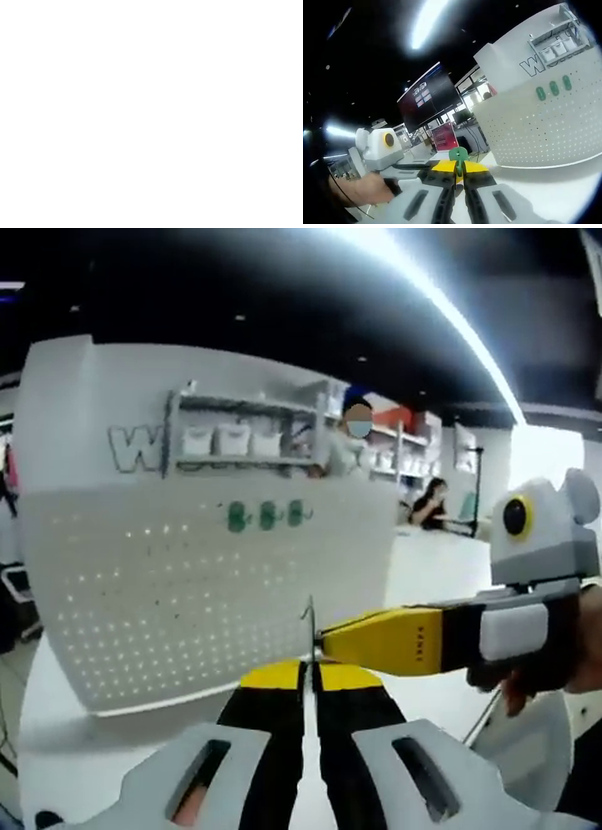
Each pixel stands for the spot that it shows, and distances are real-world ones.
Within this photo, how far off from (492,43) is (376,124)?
20.036 feet

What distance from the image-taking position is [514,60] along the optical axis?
207.1 cm

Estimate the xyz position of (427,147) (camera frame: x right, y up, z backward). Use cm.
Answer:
(-145.0, -154.5, -434.9)

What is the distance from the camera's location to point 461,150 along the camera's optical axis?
132 mm

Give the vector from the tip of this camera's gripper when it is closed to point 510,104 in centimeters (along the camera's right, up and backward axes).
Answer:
(17.4, 9.1, -19.3)

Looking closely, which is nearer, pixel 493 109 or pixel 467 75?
pixel 493 109

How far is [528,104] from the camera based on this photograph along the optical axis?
0.867 feet

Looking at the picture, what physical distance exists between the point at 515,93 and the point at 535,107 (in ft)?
0.279

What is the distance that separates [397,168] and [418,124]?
0.716 meters

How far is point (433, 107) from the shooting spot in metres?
0.710

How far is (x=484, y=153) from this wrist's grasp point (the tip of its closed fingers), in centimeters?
272.2

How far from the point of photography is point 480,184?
6.0 centimetres

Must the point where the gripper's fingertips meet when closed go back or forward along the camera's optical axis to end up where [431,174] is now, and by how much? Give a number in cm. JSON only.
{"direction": "back", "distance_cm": 5.9}

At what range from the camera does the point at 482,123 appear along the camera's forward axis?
0.466 metres

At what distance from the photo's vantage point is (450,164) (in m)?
0.091

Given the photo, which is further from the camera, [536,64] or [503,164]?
[536,64]

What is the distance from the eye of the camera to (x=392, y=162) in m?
0.123

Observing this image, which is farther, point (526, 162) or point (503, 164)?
point (503, 164)

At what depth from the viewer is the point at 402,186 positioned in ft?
0.287

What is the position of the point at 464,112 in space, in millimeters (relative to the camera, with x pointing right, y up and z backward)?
(192, 59, -3036)

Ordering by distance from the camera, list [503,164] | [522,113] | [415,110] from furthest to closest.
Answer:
[415,110]
[503,164]
[522,113]

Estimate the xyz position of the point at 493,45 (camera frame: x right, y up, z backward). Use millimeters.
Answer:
(1032, 2073, -2272)

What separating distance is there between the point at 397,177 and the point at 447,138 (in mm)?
711

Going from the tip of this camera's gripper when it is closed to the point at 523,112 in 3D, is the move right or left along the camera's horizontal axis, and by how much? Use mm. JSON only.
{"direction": "right", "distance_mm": 213}

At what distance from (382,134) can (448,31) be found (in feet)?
7.648

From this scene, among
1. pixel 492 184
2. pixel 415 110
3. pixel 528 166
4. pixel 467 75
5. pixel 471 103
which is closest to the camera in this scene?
pixel 492 184

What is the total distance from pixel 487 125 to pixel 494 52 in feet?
9.147
